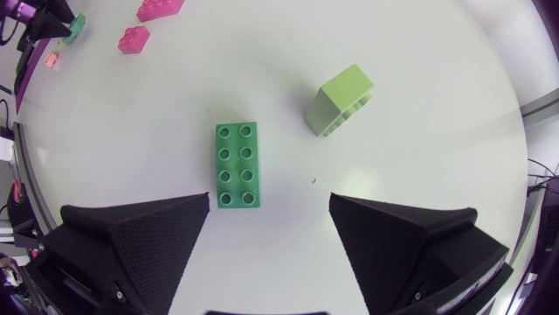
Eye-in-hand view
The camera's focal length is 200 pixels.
Q: Judging from the image, how far is the lime brick at 340,101 from the large green brick at 237,164? A rough figure will do.
A: 8 centimetres.
Q: the large green brick at 237,164 further than 6 centimetres from cam
A: Yes.
Q: What distance is there between point 335,265 and point 403,97? A rough figure will do.
A: 18 centimetres.
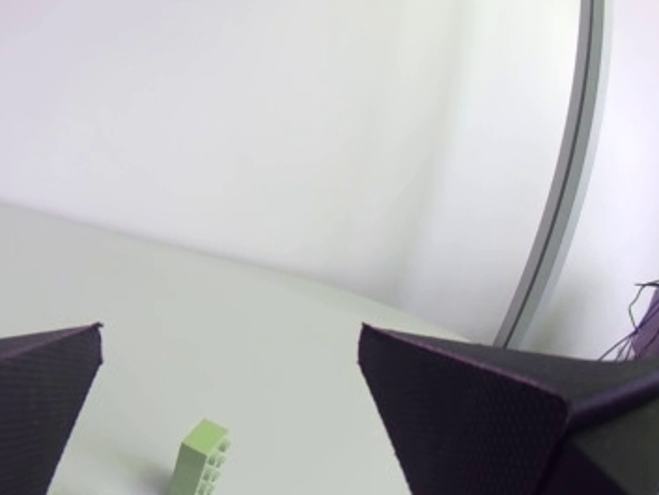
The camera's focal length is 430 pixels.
Q: Judging from the image, how far is the lime brick at 198,466 from point 254,282? A rough figure will do.
A: 49 centimetres.
Q: the lime brick at 198,466 further than 60 centimetres from cam
A: No.
Q: What distance is there between point 213,12 and point 508,385? A rough figure will do.
A: 77 centimetres.
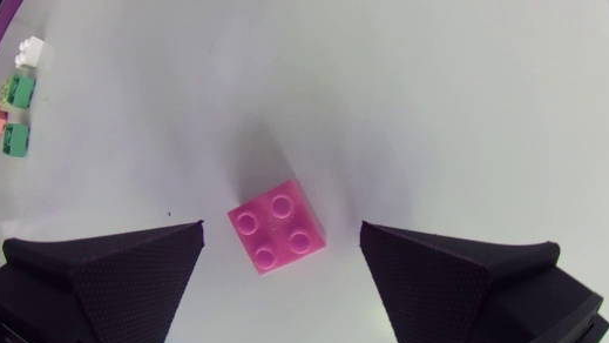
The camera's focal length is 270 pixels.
Q: Judging from the image, how far is point 242,89 from the pink brick at 277,227? A rough figure will do.
A: 7 centimetres.
Q: point 242,89 further than 30 centimetres from cam
A: No.
Q: What distance is there between point 428,221 and point 312,65? A rough figure will do.
A: 9 centimetres.
